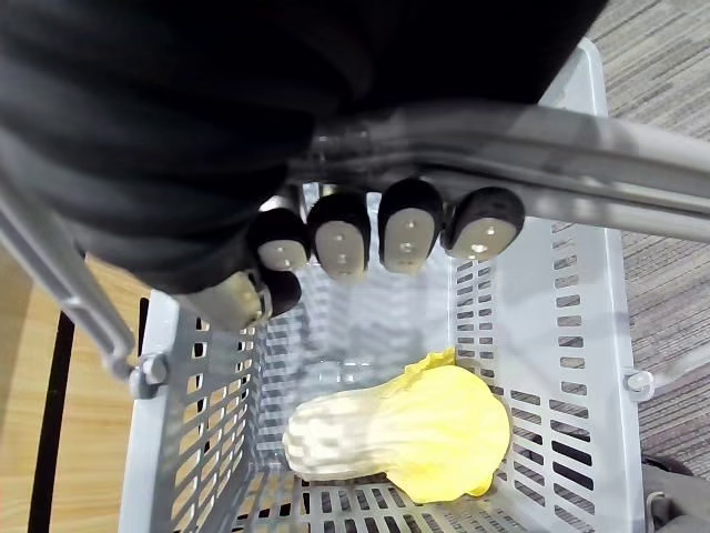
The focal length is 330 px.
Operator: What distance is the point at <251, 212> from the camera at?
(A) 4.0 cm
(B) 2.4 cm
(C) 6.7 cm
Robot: C
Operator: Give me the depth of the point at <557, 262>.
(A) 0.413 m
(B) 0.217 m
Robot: B
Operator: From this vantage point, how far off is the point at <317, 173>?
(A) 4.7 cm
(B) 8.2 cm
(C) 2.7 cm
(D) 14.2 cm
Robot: B
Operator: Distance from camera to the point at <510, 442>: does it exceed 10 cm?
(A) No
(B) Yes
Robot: B
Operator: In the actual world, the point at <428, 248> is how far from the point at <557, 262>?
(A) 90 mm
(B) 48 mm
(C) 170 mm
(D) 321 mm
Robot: C
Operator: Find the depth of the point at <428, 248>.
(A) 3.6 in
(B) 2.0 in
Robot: A
